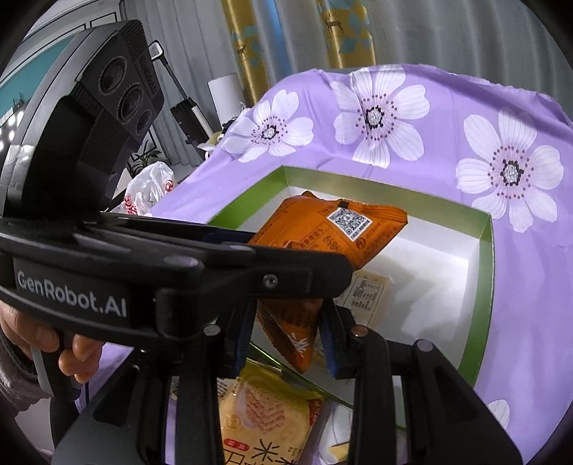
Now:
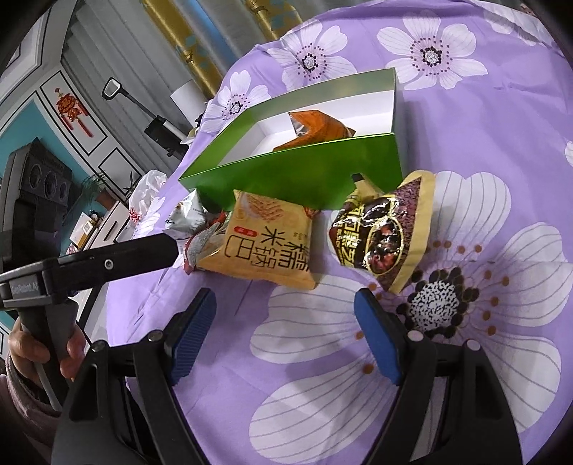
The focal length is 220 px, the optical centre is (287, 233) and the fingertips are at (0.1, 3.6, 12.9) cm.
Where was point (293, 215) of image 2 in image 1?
[294, 425]
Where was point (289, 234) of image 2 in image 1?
[284, 449]
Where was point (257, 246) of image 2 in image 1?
[247, 461]
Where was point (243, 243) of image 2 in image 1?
[232, 457]
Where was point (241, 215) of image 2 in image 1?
[234, 423]
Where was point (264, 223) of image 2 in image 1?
[259, 435]
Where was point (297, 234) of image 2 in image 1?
[291, 449]
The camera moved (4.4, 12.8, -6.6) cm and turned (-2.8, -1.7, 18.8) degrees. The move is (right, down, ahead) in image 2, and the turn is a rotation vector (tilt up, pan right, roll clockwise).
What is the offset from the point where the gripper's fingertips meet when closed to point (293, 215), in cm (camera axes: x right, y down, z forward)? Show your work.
Match in image 1: (294, 425)
Lens distortion: too large to triangulate
Depth by eye ≈ 17.6 cm
Right of the camera = (x - centre x) · depth / focal length = (293 - 287) · 17.6 / 220 = 0.5 cm
Down from the camera = (y - centre y) · depth / focal length = (215 - 233) · 17.6 / 220 = -1.4 cm
From the fingertips = (right, down, depth) - fingertips = (0.5, -1.4, 17.6) - (0.1, 3.6, 12.9) = (0.4, -5.0, 4.7) cm
Would the fingertips close on that exact spot? no
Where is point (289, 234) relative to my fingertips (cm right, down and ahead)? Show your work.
Match in image 1: (284, 449)
Lens distortion: too large to triangulate
Depth by eye ≈ 16.2 cm
Right of the camera = (x - centre x) · depth / focal length = (289 - 287) · 16.2 / 220 = 0.1 cm
Down from the camera = (y - centre y) · depth / focal length = (234 - 233) · 16.2 / 220 = 0.1 cm
From the fingertips = (right, down, depth) - fingertips = (0.1, 0.1, 16.2) - (0.1, 3.6, 12.9) = (0.0, -3.5, 3.3) cm
Would the fingertips close on that exact spot? no
